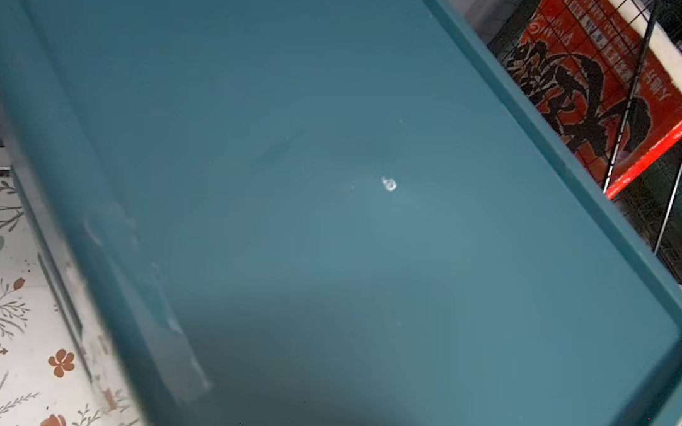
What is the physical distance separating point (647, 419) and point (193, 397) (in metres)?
0.13

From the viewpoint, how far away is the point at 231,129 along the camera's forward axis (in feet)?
0.40

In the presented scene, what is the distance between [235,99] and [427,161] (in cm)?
6.7

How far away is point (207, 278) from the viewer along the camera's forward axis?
95 millimetres

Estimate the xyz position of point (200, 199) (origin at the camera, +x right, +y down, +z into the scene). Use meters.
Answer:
(-0.037, -0.003, 0.106)

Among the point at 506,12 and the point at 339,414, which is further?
the point at 506,12

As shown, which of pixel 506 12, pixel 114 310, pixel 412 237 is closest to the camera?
pixel 114 310

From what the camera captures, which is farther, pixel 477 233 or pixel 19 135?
pixel 477 233

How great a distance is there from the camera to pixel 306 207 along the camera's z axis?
120 millimetres

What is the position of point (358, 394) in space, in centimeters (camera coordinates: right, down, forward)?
(0.4, 4.0, 9.7)

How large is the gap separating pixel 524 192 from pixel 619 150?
0.678ft

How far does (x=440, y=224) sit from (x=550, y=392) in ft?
0.17

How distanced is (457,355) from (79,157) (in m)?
0.11

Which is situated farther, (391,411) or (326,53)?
(326,53)

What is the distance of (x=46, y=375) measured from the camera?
242mm

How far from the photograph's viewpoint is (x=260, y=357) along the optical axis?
0.09 m

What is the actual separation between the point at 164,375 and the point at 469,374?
79 mm

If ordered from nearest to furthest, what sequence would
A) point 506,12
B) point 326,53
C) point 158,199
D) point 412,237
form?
point 158,199 < point 412,237 < point 326,53 < point 506,12

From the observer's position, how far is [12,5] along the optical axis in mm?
108

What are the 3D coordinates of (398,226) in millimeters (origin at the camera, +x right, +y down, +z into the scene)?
(16, 4, 132)

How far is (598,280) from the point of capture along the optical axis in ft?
0.52

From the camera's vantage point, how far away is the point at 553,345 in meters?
0.13

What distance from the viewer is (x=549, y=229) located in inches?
6.36
